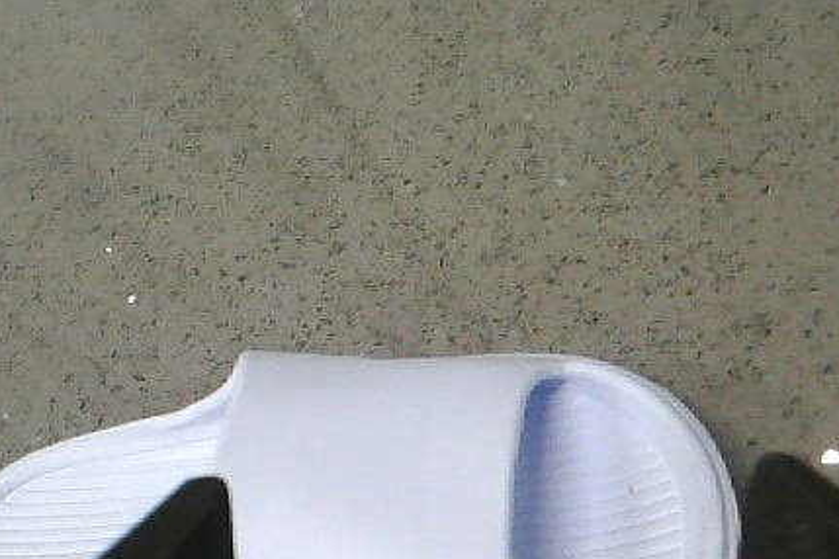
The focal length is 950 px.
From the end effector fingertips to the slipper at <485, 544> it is 10.0 cm.
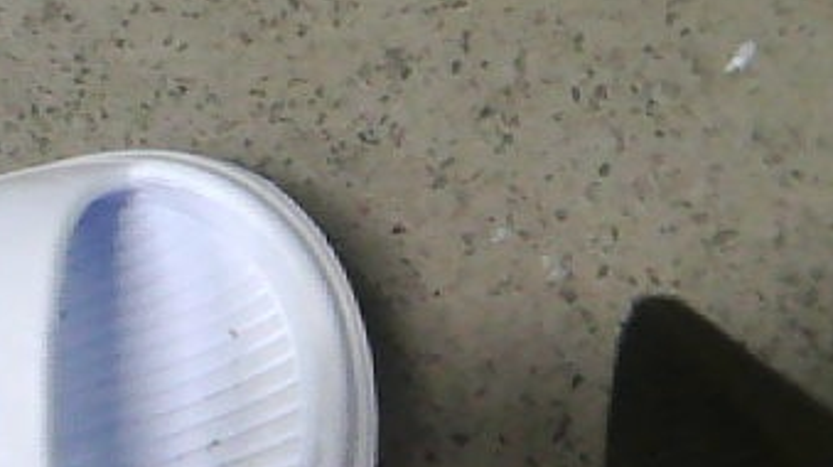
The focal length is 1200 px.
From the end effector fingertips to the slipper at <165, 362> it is 10.2 cm.
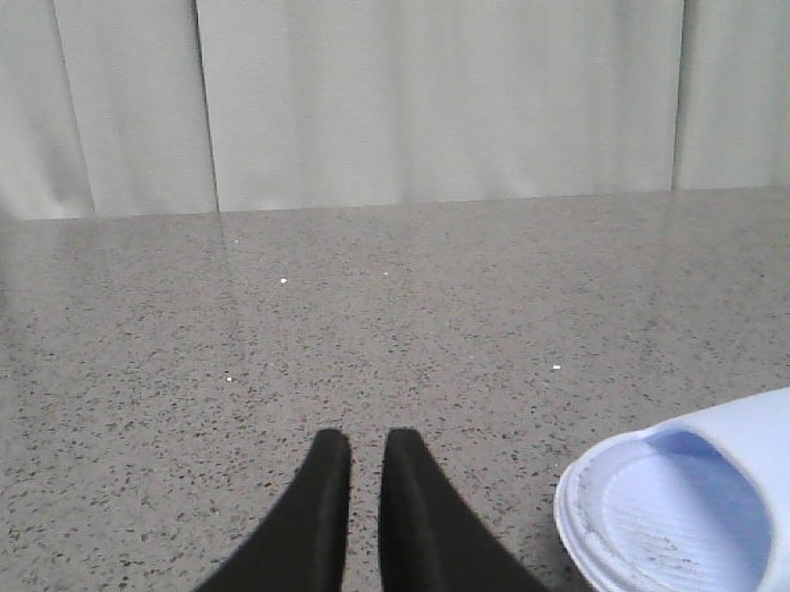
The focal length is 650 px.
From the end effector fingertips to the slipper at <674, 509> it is 13.4 cm.
